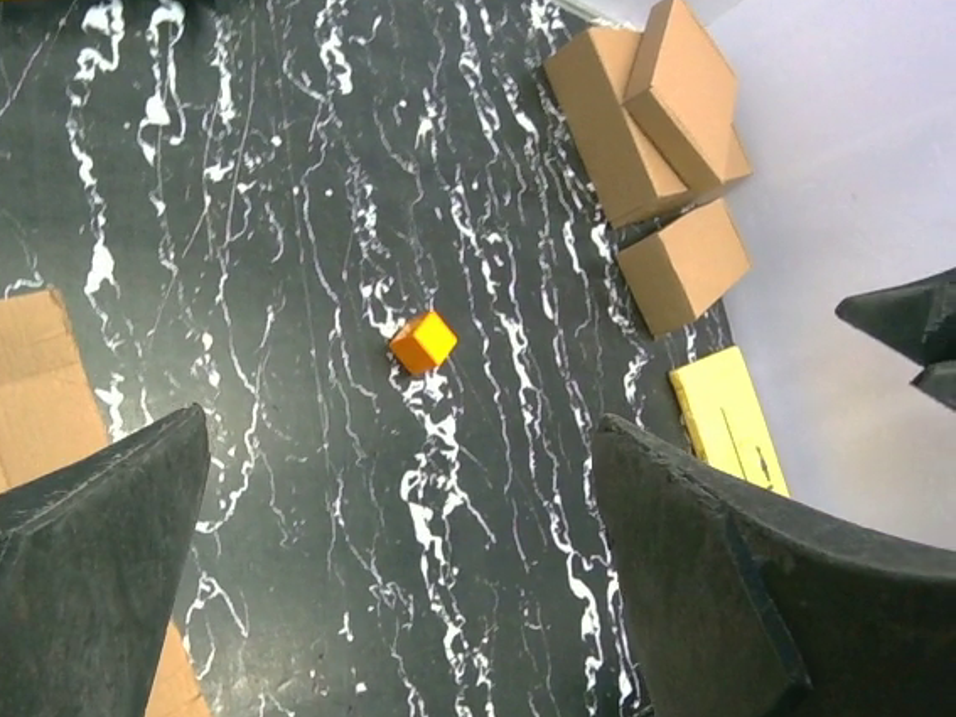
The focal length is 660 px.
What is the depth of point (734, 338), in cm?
84.1
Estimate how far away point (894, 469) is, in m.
0.719
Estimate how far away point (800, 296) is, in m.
0.785
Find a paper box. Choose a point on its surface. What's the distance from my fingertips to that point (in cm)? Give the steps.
Where the fingertips would meet: pixel (396, 427), depth ≈ 14.9 cm
Paper box: pixel (680, 86), depth ≈ 65.6 cm
Forward = object depth - fingertip depth = 65.6 - 14.9 = 50.7 cm
Right of the fingertips ≈ 27.8 cm
Down from the fingertips ≈ -27.5 cm
Straight-line distance = √(forward² + right² + down²) = √(50.7² + 27.8² + (-27.5)²) = 64.0 cm
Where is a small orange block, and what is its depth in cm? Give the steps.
Location: (422, 346)
Edge pixels: (400, 362), (446, 325)
Size in pixels = √((446 - 400)² + (362 - 325)²) = 59 px
Physical size ≈ 4.0 cm
Distance = focal length × physical size / size in pixels = 660 × 4.0 / 59 = 44.7 cm
